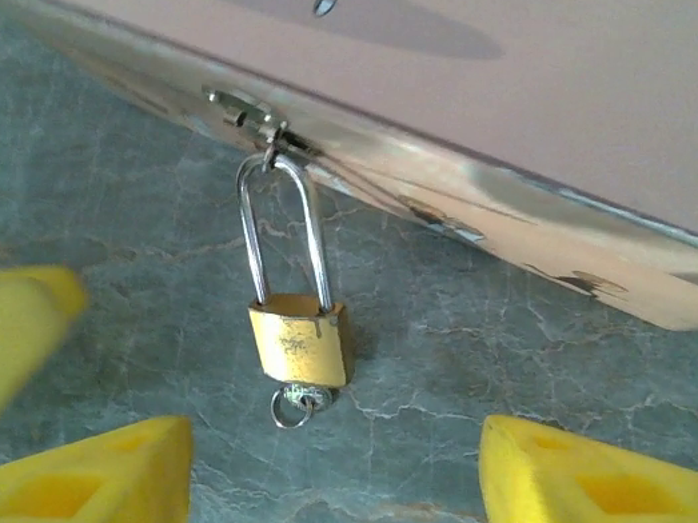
Find out if the spot at pixel (x=291, y=339) is farther than 0.07 m from the camera
(Y/N)
Y
I'm wondering how far the spot at pixel (x=88, y=414) is from the spot at pixel (x=558, y=216). Tell me briefly.
They're about 0.183 m apart.
Depth to the spot at pixel (x=558, y=216), please. Tell me briefly.
Maybe 0.096 m.
Estimate the distance that separates the spot at pixel (x=507, y=354) and the spot at pixel (x=27, y=410). Tell me briefly.
0.184 m
Check which of the spot at pixel (x=598, y=215) and the spot at pixel (x=36, y=200) is farther from the camera. Tell me briefly.
Probably the spot at pixel (x=36, y=200).
Assess if the spot at pixel (x=88, y=414) is at a larger distance from the camera than the spot at pixel (x=507, y=354). (Y/N)
Y
From this vantage point, how far off is the spot at pixel (x=27, y=410)? Tell me briefly.
0.204 m or so.
